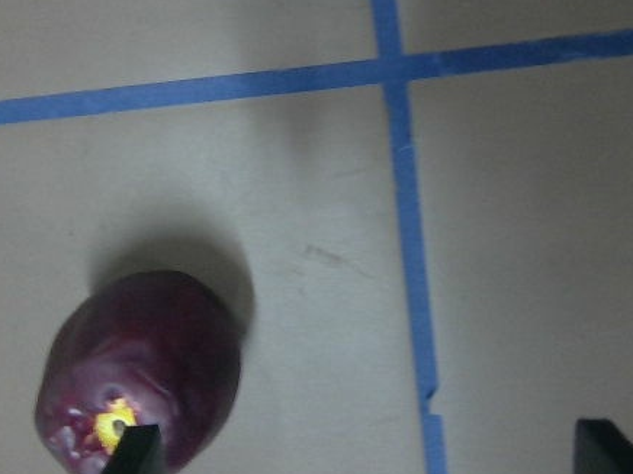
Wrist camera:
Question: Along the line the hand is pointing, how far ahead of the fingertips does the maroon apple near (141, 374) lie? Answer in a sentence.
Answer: The maroon apple near (141, 374) lies ahead of the gripper tips, along the gripper axis, by 7.5 centimetres.

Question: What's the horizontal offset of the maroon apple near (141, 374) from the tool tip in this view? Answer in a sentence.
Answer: I need to move sideways to line up with the maroon apple near (141, 374), and the move is 7.3 centimetres left.

